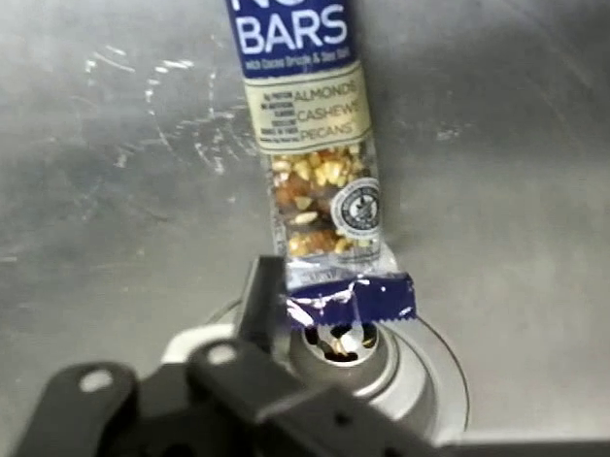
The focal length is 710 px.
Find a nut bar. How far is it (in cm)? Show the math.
Pixel: (300, 81)
Endpoints: (246, 99), (364, 72)
Size in pixels = sqrt((364 - 246)^2 + (99 - 72)^2) = 121 px
True size: about 3.6 cm
Depth = focal length * true size / size in pixels = 710 * 3.6 / 121 = 21.1 cm
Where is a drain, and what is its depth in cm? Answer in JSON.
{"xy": [410, 381], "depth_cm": 29.3}
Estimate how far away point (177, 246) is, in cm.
25.6
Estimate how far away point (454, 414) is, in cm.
28.2
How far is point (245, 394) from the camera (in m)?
0.10
